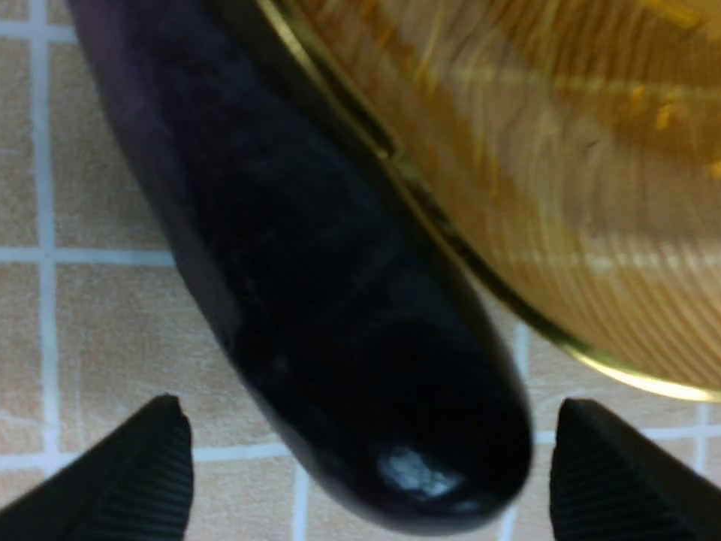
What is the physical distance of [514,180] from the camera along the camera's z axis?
141 millimetres

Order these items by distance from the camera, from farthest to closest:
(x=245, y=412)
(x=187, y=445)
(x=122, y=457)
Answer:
(x=245, y=412) > (x=187, y=445) > (x=122, y=457)

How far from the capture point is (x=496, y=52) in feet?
0.450

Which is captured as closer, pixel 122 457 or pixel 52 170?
pixel 122 457

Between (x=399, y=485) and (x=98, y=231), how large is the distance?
7.1 cm

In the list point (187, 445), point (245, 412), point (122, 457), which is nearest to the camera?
point (122, 457)

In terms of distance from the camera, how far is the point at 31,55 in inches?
4.65

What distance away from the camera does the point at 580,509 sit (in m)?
0.106

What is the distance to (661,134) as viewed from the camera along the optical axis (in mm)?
149

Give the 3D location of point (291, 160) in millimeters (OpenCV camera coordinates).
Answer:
(-10, -16, 96)

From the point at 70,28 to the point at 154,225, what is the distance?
0.119 feet

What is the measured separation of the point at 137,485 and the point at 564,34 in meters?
0.117

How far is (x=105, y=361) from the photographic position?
128 mm

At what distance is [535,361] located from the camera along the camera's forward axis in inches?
5.91

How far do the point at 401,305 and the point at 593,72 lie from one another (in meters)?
0.077

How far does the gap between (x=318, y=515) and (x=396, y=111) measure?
0.085m

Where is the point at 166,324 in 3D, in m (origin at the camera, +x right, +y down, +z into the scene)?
(-0.037, 0.010, 0.130)

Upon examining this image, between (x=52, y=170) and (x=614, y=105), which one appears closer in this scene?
(x=52, y=170)

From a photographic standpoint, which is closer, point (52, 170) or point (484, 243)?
point (52, 170)

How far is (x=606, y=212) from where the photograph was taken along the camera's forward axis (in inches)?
5.81

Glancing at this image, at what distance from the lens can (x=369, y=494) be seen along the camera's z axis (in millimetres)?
101

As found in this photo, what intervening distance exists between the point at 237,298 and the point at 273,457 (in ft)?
0.171

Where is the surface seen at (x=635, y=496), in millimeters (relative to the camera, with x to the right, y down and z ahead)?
(36, 30, 89)
